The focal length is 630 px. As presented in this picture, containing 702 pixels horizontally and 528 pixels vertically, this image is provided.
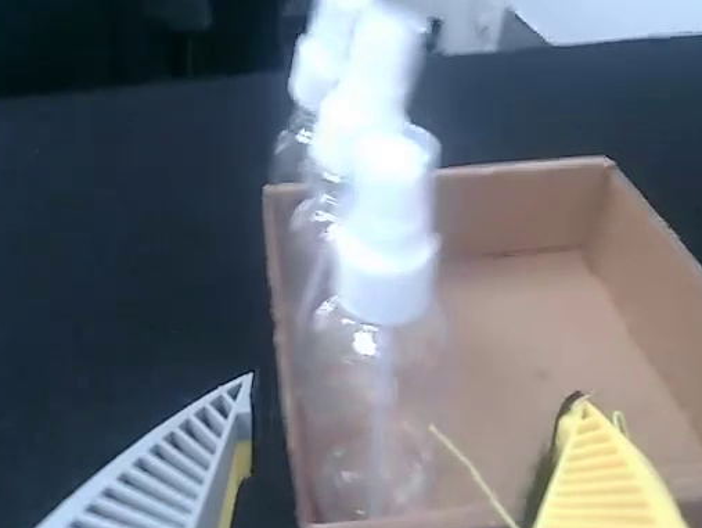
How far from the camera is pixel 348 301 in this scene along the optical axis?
15.5 cm

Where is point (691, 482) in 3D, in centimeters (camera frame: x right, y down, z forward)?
(9.4, 6.1, 18.0)

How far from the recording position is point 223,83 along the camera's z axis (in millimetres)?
421

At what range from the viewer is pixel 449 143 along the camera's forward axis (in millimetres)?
384

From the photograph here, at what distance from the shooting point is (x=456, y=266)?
306 mm

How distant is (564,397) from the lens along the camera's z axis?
25.5cm

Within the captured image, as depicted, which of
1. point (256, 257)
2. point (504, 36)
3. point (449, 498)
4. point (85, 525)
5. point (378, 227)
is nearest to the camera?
point (85, 525)

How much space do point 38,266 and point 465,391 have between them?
0.207 metres

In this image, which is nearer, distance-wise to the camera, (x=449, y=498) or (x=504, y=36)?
(x=449, y=498)

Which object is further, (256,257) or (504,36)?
(504,36)

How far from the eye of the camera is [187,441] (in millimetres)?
104

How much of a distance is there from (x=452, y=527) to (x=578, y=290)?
6.35 inches

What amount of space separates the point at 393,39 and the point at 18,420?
0.198 metres

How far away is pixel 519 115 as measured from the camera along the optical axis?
0.408m

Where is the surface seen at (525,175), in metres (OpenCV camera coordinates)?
(0.076, -0.039, 0.279)

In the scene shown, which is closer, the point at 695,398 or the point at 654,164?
the point at 695,398

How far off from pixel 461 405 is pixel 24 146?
0.291 meters

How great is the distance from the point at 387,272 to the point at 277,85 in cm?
30.9

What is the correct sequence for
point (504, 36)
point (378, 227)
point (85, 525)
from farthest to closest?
point (504, 36) > point (378, 227) > point (85, 525)

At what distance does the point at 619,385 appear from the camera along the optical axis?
0.261m

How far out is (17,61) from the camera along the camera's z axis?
0.601 metres

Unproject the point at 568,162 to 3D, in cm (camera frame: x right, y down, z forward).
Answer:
(9.5, -4.4, 28.1)
